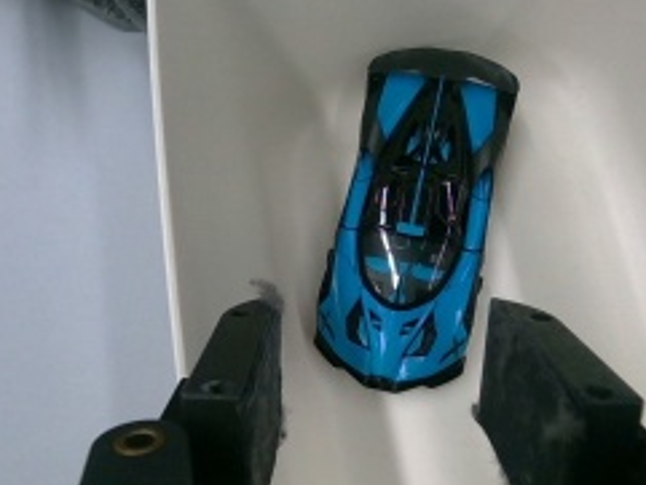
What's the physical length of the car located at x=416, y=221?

Roughly 15.3 cm.

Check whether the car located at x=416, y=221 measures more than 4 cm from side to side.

Yes

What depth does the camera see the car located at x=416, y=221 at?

I'd say 24.7 cm.

